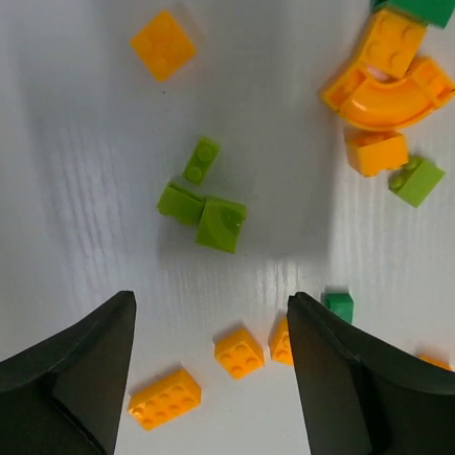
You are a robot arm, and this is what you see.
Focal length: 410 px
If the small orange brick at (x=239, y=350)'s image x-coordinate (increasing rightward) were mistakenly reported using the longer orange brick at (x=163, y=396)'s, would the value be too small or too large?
Too small.
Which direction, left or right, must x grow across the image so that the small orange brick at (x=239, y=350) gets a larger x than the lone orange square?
Right.
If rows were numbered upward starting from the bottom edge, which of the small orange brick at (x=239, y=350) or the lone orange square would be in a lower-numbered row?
The small orange brick.
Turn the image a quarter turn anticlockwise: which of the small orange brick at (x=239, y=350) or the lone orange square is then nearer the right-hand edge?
The small orange brick.
